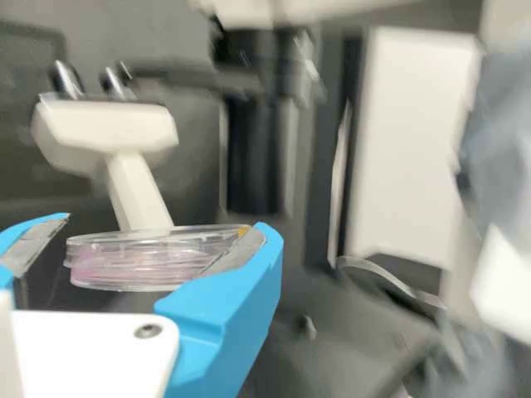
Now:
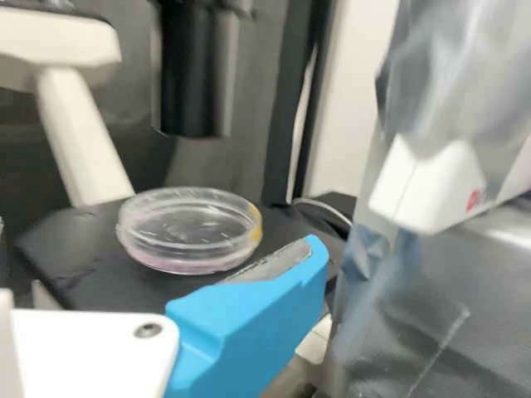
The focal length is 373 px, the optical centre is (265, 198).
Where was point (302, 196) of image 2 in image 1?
[345, 253]
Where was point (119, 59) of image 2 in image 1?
[176, 142]
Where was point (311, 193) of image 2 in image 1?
[354, 250]
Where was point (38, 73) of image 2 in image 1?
[107, 159]
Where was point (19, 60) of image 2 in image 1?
[91, 149]
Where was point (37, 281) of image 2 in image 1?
hidden
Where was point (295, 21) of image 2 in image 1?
[328, 87]
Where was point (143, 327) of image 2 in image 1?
on the gripper
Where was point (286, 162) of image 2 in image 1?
[327, 219]
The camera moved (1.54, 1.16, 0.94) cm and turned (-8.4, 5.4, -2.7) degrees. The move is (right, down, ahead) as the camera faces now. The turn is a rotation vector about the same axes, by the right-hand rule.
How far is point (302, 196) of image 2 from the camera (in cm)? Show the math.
In image 1: (345, 253)
Lens distortion: small
With the camera's turn undone = (345, 253) rotated by (8.4, -5.4, 2.7) degrees = (307, 200)
Parallax in x = 307 - 302 = 5 px, too small to triangulate
Estimated depth ≈ 102.8 cm
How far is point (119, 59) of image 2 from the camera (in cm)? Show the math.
In image 1: (176, 142)
Lens distortion: small
With the camera's turn undone = (176, 142) rotated by (8.4, -5.4, 2.7) degrees = (138, 77)
Parallax in x = 138 - 119 = 19 px
Pixels from centre = 138 - 265 = -127 px
Depth = (focal length × move right - pixels from centre × move ahead) / parallax = (373 × 1.54 - (-127) × 0.94) / 19 = (574.42 - (-119.38)) / 19 = 693.8 / 19 = 36.5 cm
